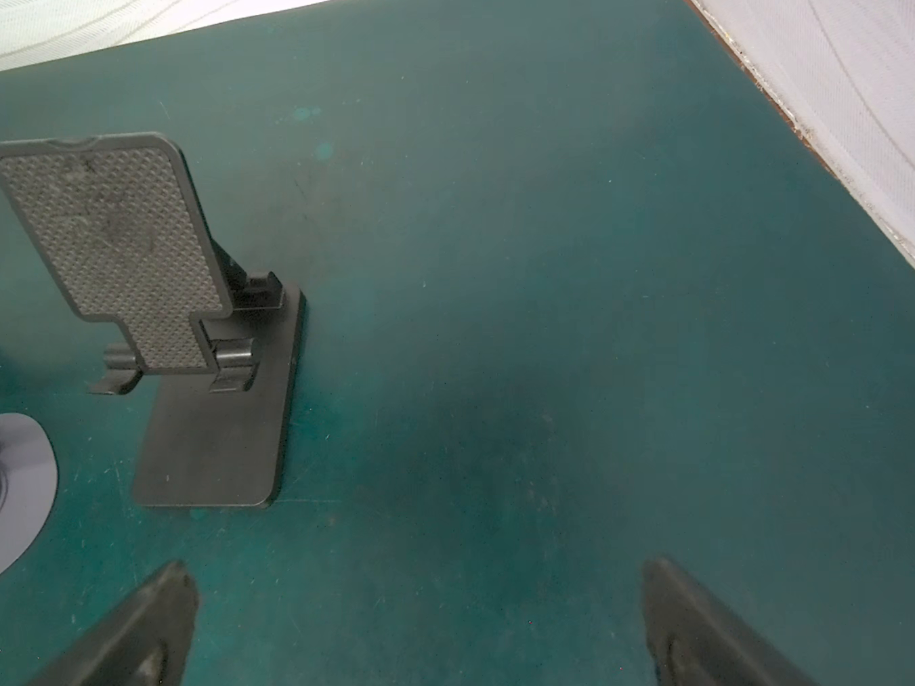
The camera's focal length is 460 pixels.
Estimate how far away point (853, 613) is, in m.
0.18
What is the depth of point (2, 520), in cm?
22.4
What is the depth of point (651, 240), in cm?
26.6
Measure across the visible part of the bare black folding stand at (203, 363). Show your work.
Real span ≈ 15.4 cm
Edges: (106, 136), (263, 502)
Span in the image = sqrt((263 - 106)^2 + (502 - 136)^2) = 398 px
